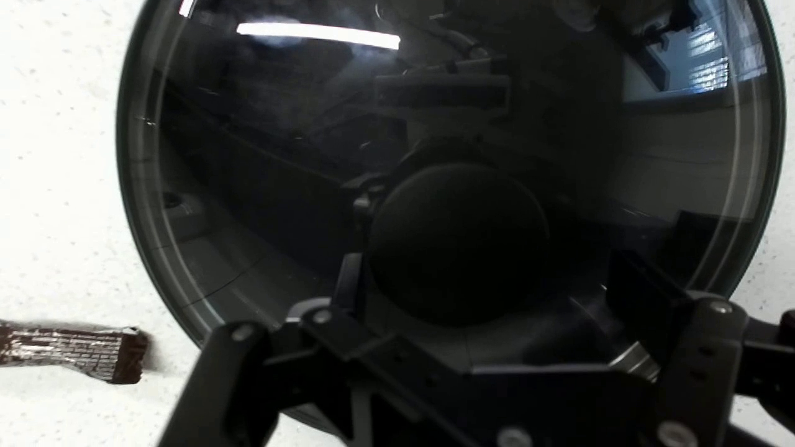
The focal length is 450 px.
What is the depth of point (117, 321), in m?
0.29
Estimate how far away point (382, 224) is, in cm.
14.7
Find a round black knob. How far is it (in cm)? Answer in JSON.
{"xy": [459, 242], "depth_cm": 14.5}
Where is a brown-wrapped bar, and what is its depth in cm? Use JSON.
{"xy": [74, 351], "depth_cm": 27.0}
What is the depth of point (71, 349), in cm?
27.0
